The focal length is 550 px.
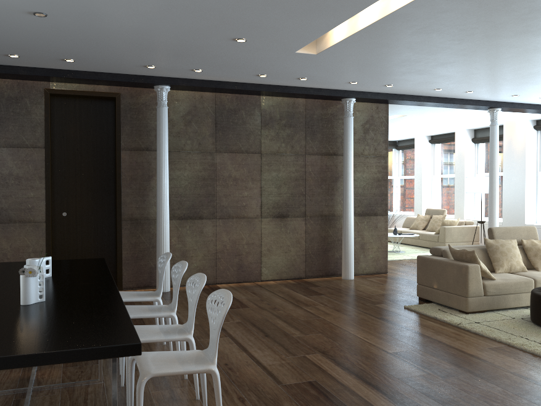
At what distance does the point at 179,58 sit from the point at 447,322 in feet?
14.1

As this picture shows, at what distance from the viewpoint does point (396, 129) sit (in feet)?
46.5

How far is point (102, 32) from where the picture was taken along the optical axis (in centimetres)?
545

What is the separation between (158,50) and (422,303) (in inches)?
174

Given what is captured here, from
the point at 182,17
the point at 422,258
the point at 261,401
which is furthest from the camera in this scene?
the point at 422,258

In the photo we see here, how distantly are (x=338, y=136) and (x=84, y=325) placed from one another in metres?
6.63

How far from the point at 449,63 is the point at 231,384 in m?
4.74

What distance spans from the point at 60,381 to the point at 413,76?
5712 mm

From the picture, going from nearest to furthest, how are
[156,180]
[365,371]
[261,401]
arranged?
[261,401], [365,371], [156,180]

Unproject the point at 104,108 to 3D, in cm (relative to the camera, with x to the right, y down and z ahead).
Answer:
(-239, -136, 796)

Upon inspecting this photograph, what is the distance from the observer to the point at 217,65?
6.84 metres

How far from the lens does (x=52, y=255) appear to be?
778 centimetres

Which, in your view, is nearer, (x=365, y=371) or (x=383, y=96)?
(x=365, y=371)

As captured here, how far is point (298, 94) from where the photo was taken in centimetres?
835

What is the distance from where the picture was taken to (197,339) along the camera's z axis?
5321 millimetres

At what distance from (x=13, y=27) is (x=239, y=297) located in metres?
4.11

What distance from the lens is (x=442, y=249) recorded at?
22.8ft

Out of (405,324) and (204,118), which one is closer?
(405,324)

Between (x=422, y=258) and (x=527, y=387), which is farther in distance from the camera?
(x=422, y=258)

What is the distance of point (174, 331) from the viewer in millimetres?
3934

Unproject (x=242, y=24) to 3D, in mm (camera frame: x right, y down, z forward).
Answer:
(-265, -1675, 5146)

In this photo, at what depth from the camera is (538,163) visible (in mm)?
12096

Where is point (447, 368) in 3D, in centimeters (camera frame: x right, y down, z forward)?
(144, 134, 440)
